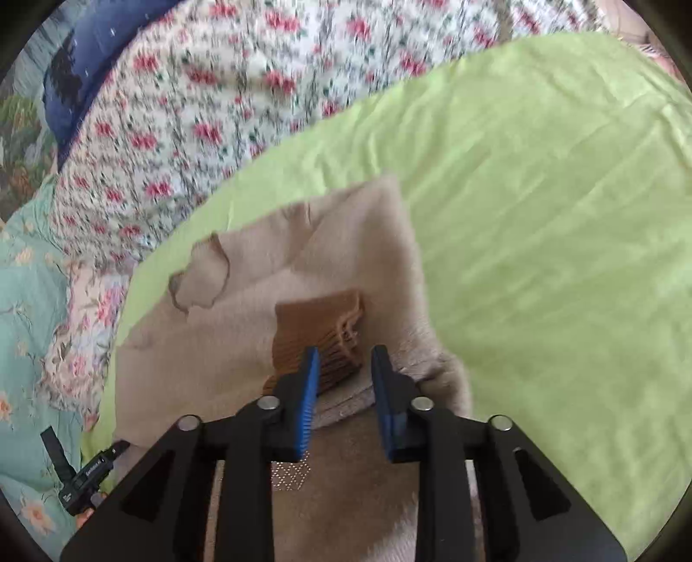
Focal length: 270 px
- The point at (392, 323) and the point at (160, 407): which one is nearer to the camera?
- The point at (392, 323) is nearer the lens.
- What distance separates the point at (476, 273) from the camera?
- Somewhere near 5.7 in.
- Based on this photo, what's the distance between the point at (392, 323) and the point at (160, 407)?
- 9.7 in
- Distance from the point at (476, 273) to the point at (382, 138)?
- Straight line: 7.4 in.
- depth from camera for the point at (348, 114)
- It's about 12.5 in away.
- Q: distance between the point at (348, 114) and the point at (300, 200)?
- I get 7.0 in.
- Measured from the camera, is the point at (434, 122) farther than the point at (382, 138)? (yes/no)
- No
